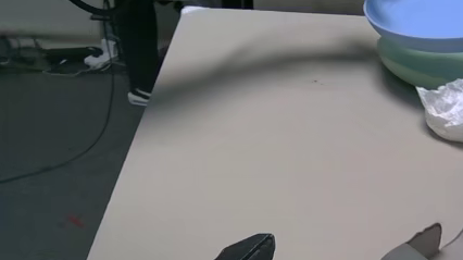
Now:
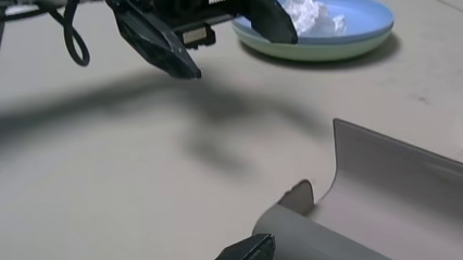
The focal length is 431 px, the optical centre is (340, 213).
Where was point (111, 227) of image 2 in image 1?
[237, 226]
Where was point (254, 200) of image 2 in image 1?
[377, 231]
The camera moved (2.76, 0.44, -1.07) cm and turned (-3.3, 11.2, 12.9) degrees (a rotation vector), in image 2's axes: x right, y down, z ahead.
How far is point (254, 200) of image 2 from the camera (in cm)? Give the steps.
In image 1: (377, 231)
Lens distortion: small
Without the rotation = (377, 231) rotated by (3.3, -11.2, -12.9) degrees = (293, 207)
Shift in x = 293 − 254 = 39 px
Pixels from centre = 293 − 340 = -47 px
Depth = (focal length × move right − pixels from centre × move ahead) ÷ shift = (431 × 2.76 − (-47) × (-1.07)) ÷ 39 = (1189.56 − 50.29) ÷ 39 = 1139.27 ÷ 39 = 29.2 cm
